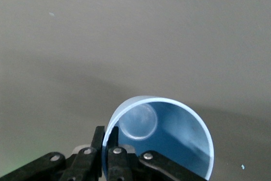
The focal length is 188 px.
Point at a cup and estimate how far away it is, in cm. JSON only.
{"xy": [159, 138], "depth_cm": 19.6}
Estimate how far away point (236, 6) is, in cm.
25.7
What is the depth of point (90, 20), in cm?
33.4
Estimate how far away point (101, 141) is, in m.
0.136
